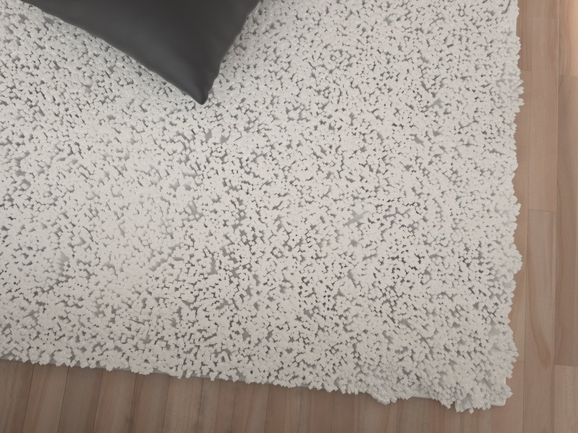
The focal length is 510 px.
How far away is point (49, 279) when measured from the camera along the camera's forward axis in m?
1.33

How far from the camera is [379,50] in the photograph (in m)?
1.43

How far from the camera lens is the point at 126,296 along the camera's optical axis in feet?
4.44

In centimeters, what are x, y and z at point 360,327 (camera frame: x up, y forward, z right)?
(-29, 139, 19)

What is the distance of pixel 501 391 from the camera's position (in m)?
1.42

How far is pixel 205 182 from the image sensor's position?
1.38m

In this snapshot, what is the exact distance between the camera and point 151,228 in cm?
137

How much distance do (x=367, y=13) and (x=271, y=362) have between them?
3.26ft

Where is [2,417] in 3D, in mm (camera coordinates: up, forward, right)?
(-494, 1347, -711)

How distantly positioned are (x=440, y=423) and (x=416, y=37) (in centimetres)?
106

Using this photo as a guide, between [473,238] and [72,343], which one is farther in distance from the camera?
[473,238]

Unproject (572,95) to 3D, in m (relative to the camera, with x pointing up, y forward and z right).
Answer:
(0.36, 1.50, 0.85)

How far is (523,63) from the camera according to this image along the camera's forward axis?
59.0 inches

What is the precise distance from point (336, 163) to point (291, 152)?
0.42ft

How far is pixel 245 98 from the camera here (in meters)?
1.41

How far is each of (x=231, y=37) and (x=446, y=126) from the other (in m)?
0.65

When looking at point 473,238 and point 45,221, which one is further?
point 473,238

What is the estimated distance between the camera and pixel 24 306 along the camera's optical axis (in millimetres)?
1325

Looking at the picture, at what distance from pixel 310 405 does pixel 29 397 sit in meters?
0.71

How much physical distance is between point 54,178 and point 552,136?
1.40 m
